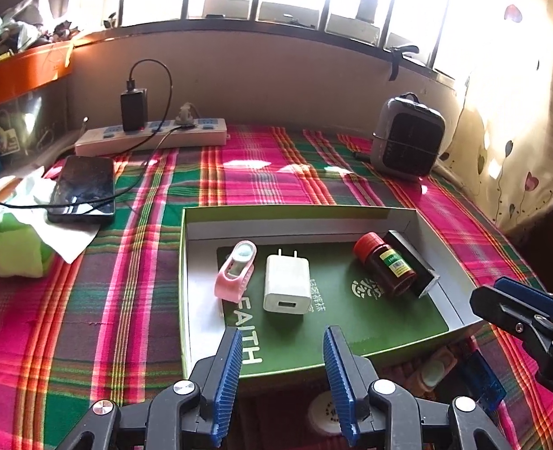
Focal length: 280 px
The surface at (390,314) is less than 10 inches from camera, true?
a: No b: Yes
b

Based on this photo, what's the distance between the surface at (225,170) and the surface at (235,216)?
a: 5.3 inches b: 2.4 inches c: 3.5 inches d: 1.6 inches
a

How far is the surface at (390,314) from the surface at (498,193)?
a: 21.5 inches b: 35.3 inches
a

